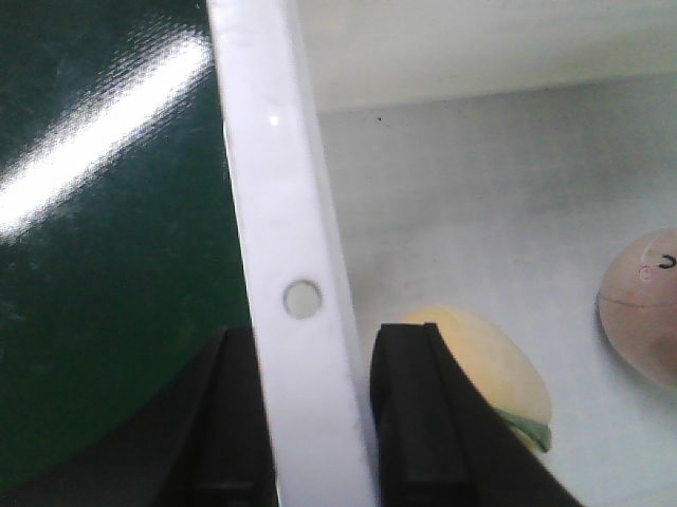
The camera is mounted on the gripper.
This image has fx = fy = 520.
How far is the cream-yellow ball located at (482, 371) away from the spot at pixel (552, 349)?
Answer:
11.7 cm
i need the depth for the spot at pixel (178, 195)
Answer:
31.2 cm
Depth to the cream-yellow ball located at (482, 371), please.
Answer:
21.4 cm
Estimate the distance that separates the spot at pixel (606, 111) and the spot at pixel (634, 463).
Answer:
22.0 cm
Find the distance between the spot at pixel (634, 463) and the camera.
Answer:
29.3 cm
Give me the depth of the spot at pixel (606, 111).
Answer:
35.2 cm
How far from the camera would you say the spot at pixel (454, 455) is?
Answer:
7.1 cm
